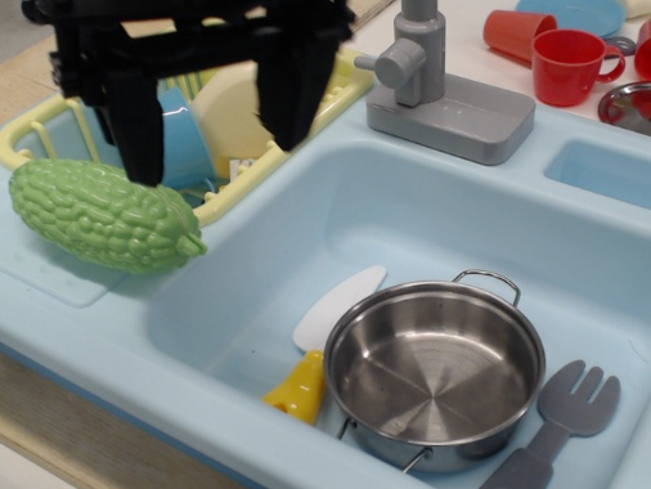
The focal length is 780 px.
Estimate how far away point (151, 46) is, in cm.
24.0
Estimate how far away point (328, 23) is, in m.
0.262
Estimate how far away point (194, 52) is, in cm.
24.6
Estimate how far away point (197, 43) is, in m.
0.246
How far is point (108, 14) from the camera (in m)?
0.217
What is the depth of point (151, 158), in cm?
25.7
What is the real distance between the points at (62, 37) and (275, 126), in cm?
9.1
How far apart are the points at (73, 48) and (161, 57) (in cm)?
2.6
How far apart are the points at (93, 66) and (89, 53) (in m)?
0.005
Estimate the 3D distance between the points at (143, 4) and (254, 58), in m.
0.046
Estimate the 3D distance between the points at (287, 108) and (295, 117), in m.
0.006
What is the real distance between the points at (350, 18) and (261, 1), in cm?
4.3
